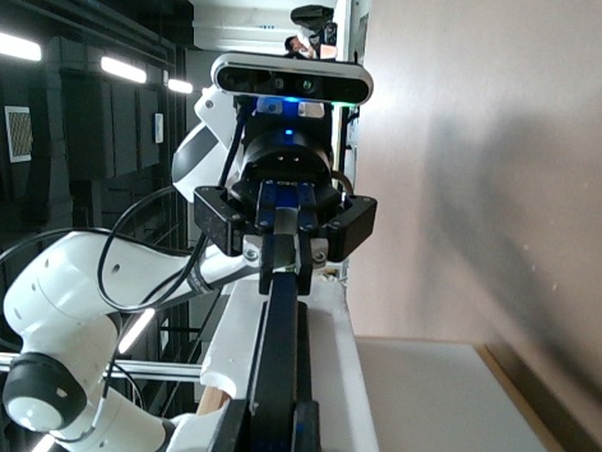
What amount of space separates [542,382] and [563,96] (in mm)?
171

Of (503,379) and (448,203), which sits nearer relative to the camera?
(503,379)

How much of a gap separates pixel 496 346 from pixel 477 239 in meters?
0.096

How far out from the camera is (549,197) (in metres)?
0.299

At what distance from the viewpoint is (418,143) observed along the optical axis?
0.653 metres

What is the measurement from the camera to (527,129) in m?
0.336

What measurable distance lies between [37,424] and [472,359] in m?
0.506

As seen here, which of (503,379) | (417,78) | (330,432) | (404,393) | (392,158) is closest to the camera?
(330,432)

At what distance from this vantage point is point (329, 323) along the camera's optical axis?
257mm

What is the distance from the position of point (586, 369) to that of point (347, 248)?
5.77 inches

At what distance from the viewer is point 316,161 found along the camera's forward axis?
1.120ft

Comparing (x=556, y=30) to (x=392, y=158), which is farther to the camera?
(x=392, y=158)

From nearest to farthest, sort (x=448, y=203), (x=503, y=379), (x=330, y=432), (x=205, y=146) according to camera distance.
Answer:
(x=330, y=432) < (x=503, y=379) < (x=205, y=146) < (x=448, y=203)

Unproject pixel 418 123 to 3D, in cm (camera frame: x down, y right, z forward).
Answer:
(-13.6, 15.7, 66.1)

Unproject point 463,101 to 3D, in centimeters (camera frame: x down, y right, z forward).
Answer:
(-11.9, 15.6, 47.6)

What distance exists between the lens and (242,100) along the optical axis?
35.8 centimetres

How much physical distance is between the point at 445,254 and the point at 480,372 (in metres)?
0.195

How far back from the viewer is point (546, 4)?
32.0cm

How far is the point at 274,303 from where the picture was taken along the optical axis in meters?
0.230

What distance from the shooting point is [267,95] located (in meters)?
0.335

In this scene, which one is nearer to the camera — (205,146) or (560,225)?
(560,225)

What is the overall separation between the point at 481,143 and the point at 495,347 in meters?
0.171

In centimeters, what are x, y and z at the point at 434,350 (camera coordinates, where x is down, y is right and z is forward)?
(9.1, 9.7, 35.4)
